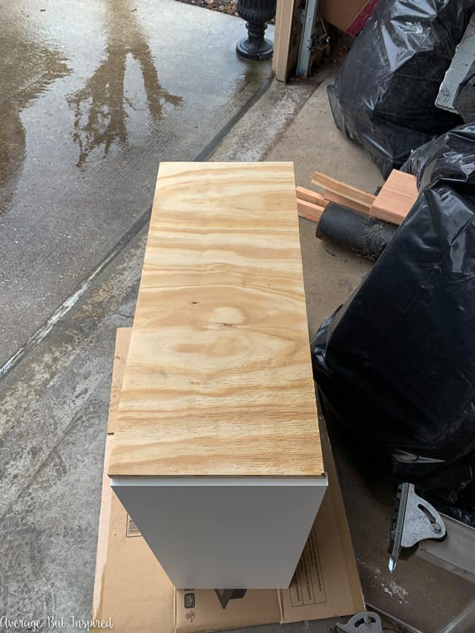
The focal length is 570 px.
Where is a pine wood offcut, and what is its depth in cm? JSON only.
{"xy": [221, 331], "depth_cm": 119.0}
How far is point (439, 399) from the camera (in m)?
1.422
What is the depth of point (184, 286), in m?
1.248
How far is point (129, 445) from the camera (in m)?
1.067
